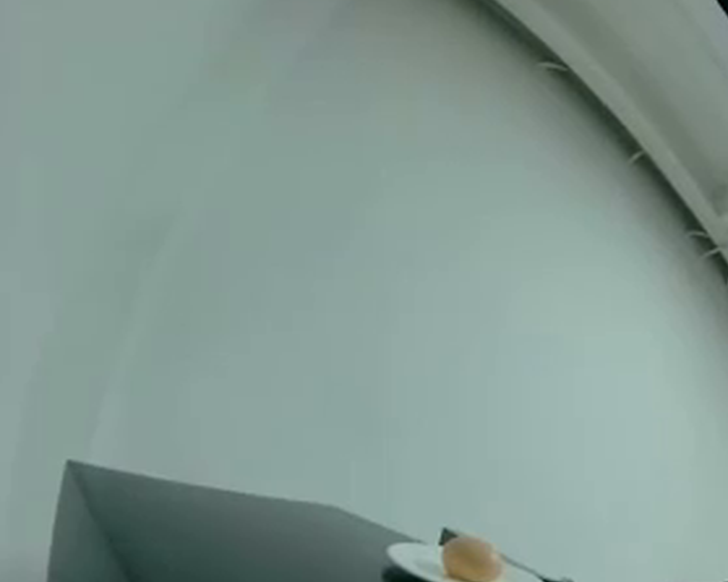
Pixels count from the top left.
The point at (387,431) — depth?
Roughly 88.8 centimeters.
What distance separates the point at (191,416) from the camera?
Roughly 77.1 centimeters.
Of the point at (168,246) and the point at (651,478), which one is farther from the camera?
The point at (651,478).
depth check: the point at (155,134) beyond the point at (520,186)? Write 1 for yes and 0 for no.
0
